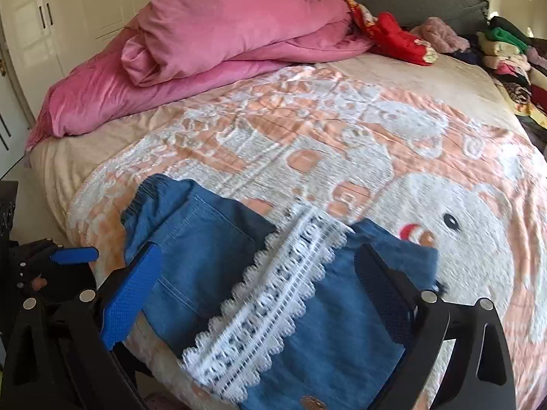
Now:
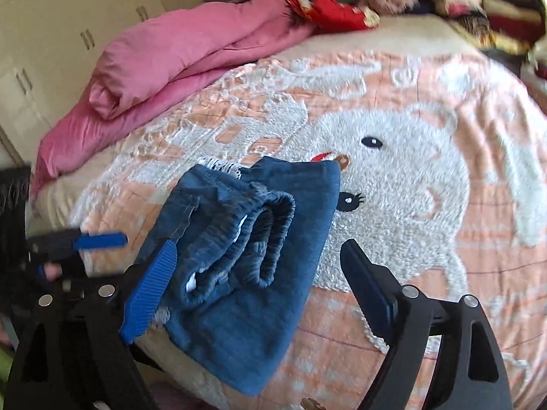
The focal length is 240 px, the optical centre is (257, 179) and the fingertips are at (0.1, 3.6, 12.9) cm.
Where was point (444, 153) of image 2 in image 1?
[501, 249]
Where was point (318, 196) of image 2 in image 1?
[419, 284]
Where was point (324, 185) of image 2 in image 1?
[427, 275]
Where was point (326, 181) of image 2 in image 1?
[429, 270]
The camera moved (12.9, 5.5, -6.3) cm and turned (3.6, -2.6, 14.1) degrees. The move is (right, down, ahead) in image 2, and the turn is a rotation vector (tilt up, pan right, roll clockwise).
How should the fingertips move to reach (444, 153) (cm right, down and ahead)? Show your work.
In image 1: (501, 249)
Lens distortion: too large to triangulate
Depth ~ 22.8 cm
Right of the camera ~ 23.0 cm
Down from the camera ~ -3.2 cm
From the fingertips = (right, down, depth) - fingertips = (23.0, -3.2, 22.8) - (0.1, 3.6, 12.9) = (22.9, -6.8, 9.9) cm
If I closed now, would that point be between the fingertips? no
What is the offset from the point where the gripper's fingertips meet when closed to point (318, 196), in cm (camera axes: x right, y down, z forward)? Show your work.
In image 1: (419, 284)
Lens distortion: too large to triangulate
Depth ~ 22.8 cm
Right of the camera = (x - centre x) * depth / focal length = (318 - 257) * 22.8 / 240 = 5.8 cm
Down from the camera = (y - centre y) * depth / focal length = (196 - 179) * 22.8 / 240 = 1.6 cm
From the fingertips = (right, down, depth) - fingertips = (5.8, 1.6, 22.8) - (0.1, 3.6, 12.9) = (5.7, -2.0, 9.9) cm
If I closed now, would that point be between the fingertips? no
